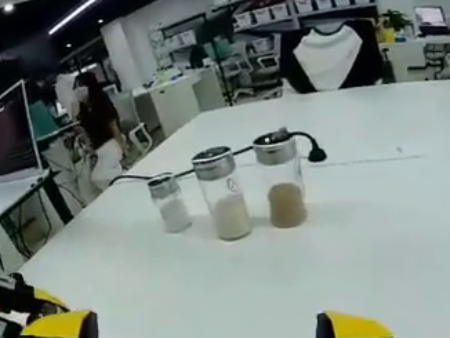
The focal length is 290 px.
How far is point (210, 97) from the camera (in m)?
4.019
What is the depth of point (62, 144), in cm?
203.5
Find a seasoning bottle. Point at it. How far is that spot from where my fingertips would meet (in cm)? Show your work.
Where the fingertips would meet: pixel (229, 304), depth ≈ 12.8 cm
Seasoning bottle: pixel (214, 164), depth ≈ 35.6 cm
Forward = object depth - fingertip depth = 35.6 - 12.8 = 22.8 cm
Right of the fingertips ≈ 0.0 cm
Down from the fingertips ≈ -8.1 cm
Straight-line distance = √(forward² + right² + down²) = √(22.8² + 0.0² + (-8.1)²) = 24.2 cm
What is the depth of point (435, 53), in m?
2.724
